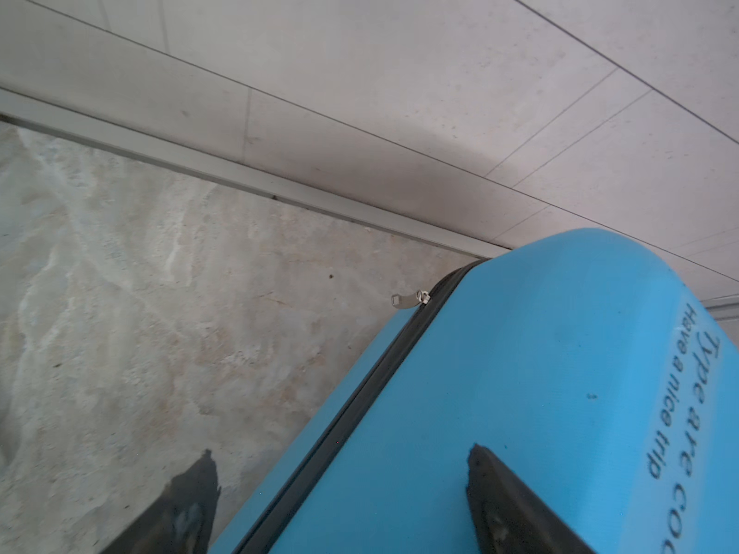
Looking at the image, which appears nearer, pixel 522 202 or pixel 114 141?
pixel 114 141

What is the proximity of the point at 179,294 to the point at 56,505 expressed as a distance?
14.9cm

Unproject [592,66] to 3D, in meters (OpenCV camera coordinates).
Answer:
(0.150, -0.133, 0.235)

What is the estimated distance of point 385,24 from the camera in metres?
0.207

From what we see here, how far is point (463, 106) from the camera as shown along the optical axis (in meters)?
0.262

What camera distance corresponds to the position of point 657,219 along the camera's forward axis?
40.3cm

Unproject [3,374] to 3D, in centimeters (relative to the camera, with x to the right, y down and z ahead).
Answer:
(-24.5, 6.0, 18.2)

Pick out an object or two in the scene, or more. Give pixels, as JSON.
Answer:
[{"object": "black zip band", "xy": [372, 383]}]

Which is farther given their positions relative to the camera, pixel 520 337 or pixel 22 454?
pixel 22 454

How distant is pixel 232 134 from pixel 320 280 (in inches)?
5.96

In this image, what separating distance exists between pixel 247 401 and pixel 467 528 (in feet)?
0.672

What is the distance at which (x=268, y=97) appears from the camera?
25.1 centimetres

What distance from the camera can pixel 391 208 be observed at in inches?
14.92

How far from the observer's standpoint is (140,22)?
0.202 meters

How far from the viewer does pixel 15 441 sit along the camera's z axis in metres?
0.176

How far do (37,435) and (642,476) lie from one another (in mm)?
318

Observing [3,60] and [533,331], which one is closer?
[533,331]

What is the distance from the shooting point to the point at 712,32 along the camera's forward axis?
0.218 metres
